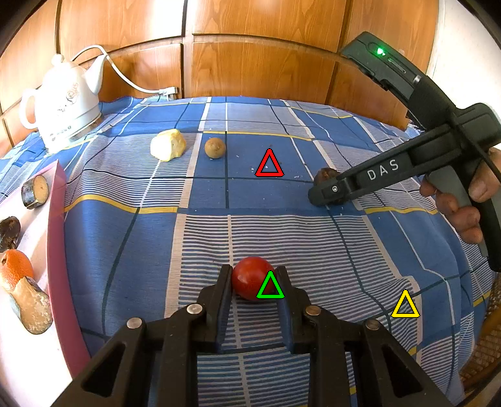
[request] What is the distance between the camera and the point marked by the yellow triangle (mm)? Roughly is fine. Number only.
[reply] 94
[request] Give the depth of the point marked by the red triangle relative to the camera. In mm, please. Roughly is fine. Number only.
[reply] 228
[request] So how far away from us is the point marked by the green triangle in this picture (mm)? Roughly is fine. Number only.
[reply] 103
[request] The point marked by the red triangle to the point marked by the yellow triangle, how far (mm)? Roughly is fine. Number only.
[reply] 197
